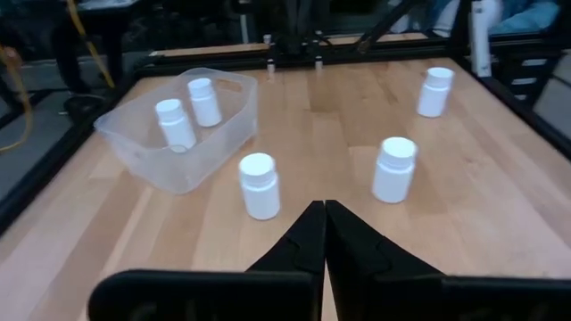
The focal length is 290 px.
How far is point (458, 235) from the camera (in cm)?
30.1
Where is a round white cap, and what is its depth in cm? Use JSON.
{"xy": [441, 75], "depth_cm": 43.3}
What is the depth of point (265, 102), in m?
0.54
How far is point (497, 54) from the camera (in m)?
0.65
